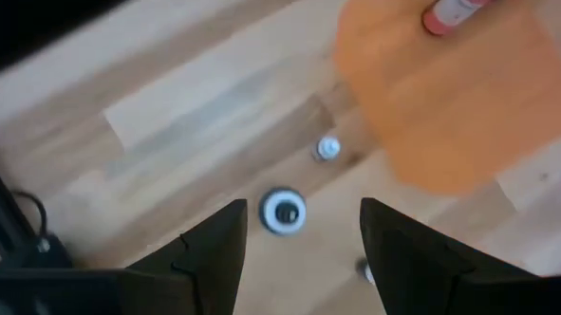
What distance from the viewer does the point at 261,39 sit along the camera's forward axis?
30.9 centimetres

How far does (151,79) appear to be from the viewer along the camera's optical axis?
0.964 ft

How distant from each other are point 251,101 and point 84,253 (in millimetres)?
208

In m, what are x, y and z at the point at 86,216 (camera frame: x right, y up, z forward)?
(-0.177, -0.054, 0.276)

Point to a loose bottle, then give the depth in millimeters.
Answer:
(283, 212), 200 millimeters

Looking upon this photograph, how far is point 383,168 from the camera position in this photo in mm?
312

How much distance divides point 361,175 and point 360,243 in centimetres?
6.7

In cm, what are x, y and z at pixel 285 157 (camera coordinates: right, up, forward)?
(0.5, -0.1, 30.2)

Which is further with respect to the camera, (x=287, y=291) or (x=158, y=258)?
(x=287, y=291)

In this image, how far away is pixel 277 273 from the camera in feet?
0.957

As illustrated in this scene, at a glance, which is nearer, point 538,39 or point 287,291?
point 287,291

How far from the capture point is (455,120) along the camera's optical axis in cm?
32.5

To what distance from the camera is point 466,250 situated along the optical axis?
67mm

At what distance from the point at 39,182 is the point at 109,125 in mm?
80

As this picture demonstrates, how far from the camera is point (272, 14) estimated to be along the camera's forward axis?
31.3cm

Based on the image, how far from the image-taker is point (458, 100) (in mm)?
327

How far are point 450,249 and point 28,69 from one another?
1.183 feet

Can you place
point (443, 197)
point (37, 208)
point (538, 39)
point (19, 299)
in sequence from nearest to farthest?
1. point (19, 299)
2. point (37, 208)
3. point (443, 197)
4. point (538, 39)
